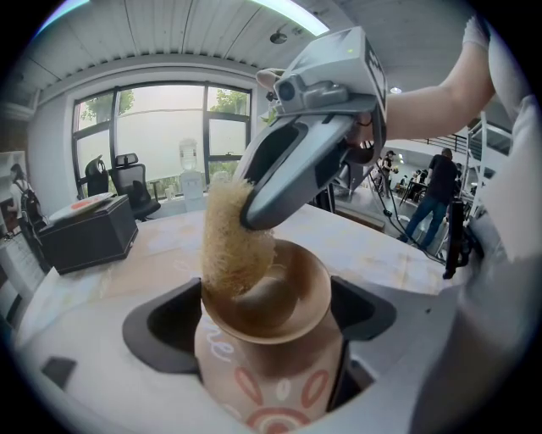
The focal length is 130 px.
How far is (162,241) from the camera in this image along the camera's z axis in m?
0.218

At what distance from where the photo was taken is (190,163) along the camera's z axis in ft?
5.440

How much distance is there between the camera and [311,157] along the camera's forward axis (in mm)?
88

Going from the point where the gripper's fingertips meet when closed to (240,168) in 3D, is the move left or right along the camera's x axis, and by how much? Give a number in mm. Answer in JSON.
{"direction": "left", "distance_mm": 37}

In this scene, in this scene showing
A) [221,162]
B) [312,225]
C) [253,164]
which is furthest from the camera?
[221,162]

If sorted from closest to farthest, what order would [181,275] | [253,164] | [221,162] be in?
[253,164] → [181,275] → [221,162]

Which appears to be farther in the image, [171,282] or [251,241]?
[171,282]

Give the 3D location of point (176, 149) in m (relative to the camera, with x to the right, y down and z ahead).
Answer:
(-1.667, -1.221, 1.865)

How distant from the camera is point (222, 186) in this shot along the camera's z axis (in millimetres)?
96

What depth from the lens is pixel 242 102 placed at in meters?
2.128

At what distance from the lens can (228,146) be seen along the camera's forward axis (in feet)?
7.619

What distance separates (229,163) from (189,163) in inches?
37.19

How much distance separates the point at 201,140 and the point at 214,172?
66.8cm

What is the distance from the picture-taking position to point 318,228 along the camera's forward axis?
303mm

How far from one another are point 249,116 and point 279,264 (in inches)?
122.00

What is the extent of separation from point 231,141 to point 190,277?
9.141 ft

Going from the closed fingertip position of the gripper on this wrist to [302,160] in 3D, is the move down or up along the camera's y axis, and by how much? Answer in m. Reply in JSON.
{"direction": "up", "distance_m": 0.096}

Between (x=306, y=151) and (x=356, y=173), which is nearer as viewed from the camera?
(x=306, y=151)

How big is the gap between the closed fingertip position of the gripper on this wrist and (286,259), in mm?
34

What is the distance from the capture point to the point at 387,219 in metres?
1.394

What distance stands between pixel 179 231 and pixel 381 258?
0.427 m

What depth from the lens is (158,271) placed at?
5.86 inches

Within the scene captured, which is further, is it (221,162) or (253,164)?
(221,162)

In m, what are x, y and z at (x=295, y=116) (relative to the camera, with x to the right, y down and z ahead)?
(0.029, -0.105, 0.112)

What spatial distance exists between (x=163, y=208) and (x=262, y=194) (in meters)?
2.379

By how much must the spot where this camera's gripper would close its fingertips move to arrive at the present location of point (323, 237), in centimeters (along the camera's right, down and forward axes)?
(11.2, -0.7, 15.5)

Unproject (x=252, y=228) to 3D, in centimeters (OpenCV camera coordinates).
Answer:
(-1.2, 0.9, 10.0)
